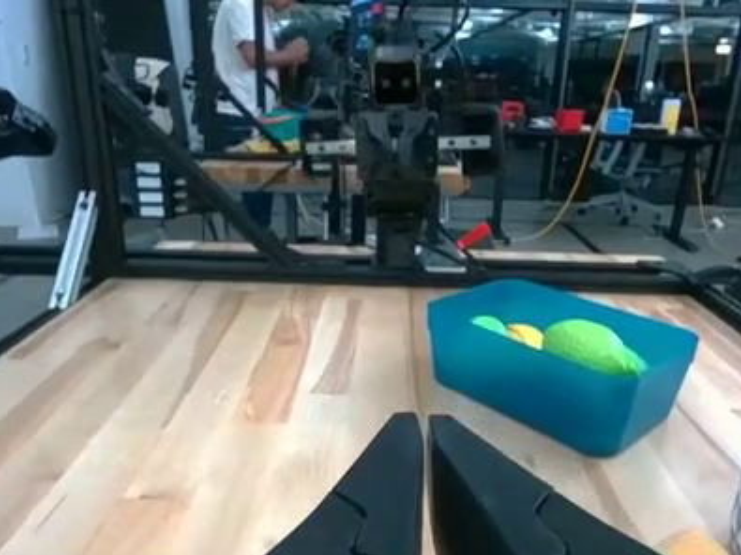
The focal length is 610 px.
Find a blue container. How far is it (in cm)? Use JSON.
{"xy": [593, 409], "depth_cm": 41.3}
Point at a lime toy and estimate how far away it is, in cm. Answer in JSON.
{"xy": [580, 340], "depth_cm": 44.6}
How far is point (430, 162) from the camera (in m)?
0.558
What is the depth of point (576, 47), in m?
4.073
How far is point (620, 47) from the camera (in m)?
4.021
